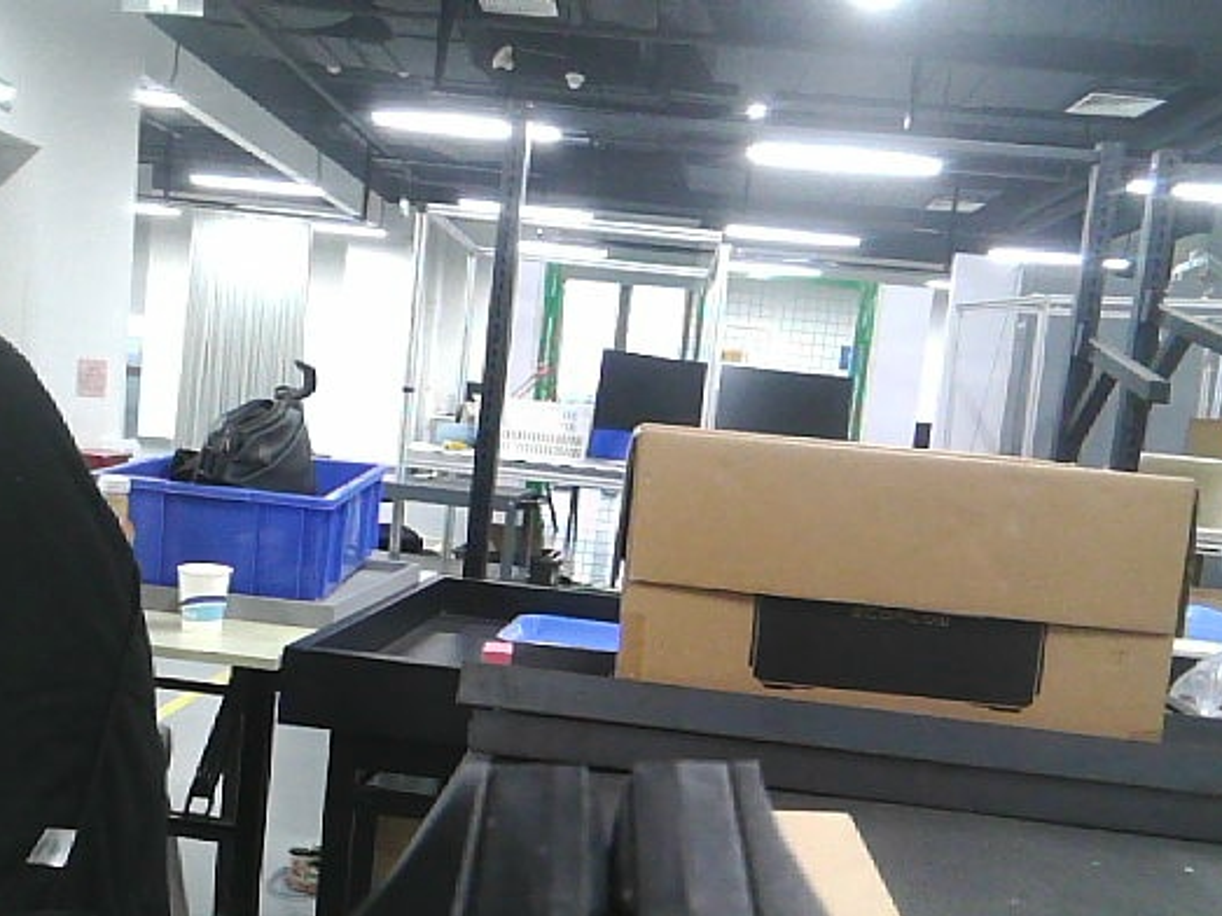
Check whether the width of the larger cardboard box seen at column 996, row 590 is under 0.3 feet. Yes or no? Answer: No
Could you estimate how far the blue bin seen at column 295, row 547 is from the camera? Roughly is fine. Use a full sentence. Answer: The range from the camera to the blue bin seen at column 295, row 547 is 5 feet.
